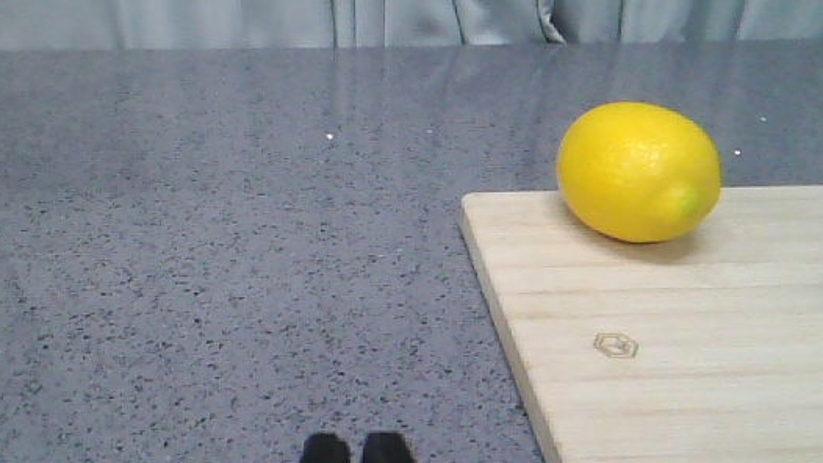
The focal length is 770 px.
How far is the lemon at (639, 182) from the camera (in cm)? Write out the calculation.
Actual span ~ 6.8 cm
Endpoints: (639, 102), (639, 241)
Span in pixels = 241 - 102 = 139 px
Depth = focal length * actual span / span in pixels = 770 * 6.8 / 139 = 37.7 cm
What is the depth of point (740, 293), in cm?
34.9
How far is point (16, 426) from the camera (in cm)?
30.1
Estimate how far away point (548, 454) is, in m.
0.277
